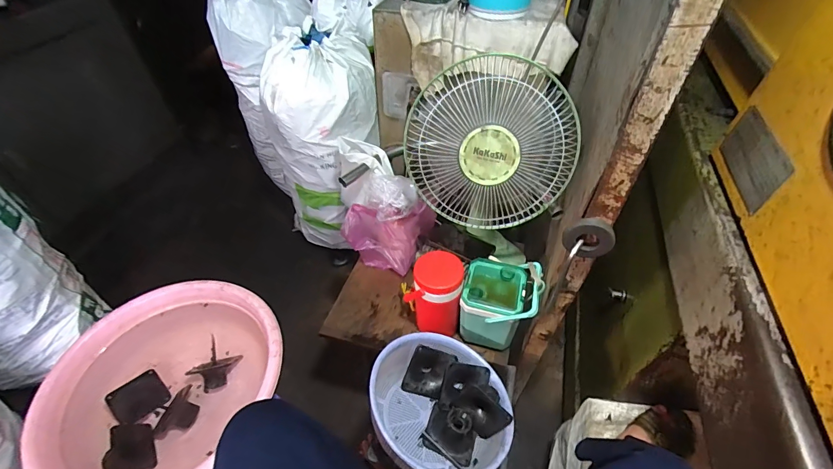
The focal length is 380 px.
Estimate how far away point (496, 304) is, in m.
0.750
